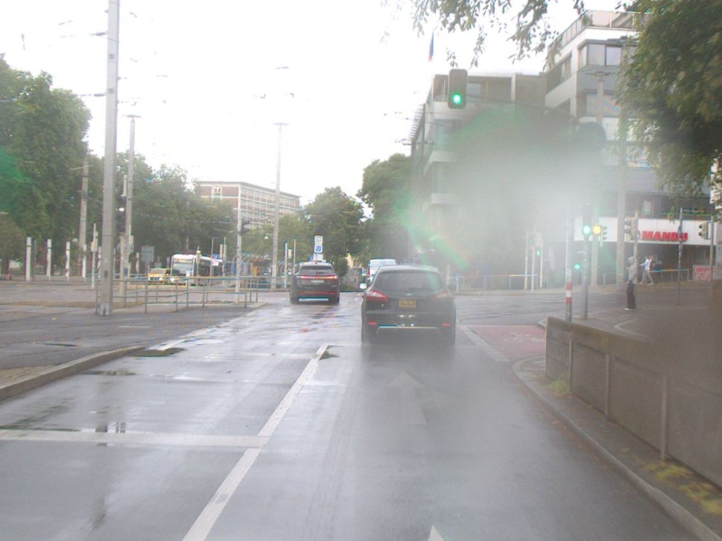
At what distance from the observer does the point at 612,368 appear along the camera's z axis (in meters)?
10.1

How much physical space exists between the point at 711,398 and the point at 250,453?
134 inches

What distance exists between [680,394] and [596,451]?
953mm

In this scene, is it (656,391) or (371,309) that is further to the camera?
(371,309)

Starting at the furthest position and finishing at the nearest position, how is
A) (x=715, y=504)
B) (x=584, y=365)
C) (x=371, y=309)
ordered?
(x=371, y=309), (x=584, y=365), (x=715, y=504)

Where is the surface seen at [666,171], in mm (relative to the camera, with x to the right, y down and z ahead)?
(4654, -1442, 15886)

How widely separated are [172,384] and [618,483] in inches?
274

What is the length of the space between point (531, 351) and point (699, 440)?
10.8 meters

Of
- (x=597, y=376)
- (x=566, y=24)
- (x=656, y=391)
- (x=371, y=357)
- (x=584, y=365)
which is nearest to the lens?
(x=656, y=391)

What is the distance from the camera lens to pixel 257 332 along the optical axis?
72.2 ft

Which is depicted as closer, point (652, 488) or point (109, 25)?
point (652, 488)

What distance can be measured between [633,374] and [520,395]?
3043mm

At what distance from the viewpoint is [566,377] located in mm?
12315

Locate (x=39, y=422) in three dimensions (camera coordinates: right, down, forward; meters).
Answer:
(-2.78, 1.25, 9.27)

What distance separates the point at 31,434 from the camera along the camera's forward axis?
8.62 m

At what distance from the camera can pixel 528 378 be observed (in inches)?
545

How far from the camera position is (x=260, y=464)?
7661 millimetres

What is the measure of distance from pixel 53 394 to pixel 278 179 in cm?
6415

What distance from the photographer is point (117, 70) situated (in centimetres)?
2909

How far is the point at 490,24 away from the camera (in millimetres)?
14979

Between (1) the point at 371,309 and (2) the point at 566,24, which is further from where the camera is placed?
(1) the point at 371,309

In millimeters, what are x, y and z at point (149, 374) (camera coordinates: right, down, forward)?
(-2645, 1233, 13343)

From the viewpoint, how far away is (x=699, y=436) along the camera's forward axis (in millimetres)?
7306
